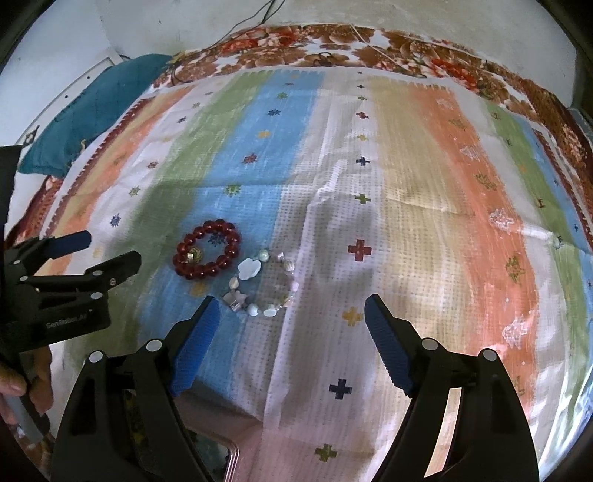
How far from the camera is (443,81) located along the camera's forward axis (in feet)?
1.19

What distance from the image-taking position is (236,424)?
0.433ft

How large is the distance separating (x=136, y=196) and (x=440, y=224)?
0.40 meters

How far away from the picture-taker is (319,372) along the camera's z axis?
149 millimetres

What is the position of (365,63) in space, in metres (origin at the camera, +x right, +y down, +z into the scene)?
(0.175, -0.448, 0.419)

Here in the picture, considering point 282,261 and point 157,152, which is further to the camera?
point 157,152

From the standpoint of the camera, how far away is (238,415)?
0.14 metres

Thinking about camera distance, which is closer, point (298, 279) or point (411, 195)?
point (298, 279)

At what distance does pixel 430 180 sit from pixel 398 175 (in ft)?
0.13

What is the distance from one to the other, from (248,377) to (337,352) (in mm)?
73

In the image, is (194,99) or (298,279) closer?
(298,279)

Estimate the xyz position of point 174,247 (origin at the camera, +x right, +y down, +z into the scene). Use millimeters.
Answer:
(-134, 6, 226)

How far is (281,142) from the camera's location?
0.927 ft

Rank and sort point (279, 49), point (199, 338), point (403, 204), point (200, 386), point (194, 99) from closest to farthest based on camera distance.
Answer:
point (199, 338), point (200, 386), point (403, 204), point (194, 99), point (279, 49)

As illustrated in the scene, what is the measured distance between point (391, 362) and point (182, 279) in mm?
198

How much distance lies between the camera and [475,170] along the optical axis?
234 millimetres

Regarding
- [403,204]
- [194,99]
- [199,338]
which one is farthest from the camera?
[194,99]

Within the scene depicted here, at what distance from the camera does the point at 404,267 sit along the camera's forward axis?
180mm

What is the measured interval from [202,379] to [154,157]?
1.141ft

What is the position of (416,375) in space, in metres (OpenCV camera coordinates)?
(0.042, 0.046, 0.061)

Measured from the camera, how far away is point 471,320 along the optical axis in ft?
0.49

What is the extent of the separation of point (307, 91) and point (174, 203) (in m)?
0.30

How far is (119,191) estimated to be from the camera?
28.7 cm
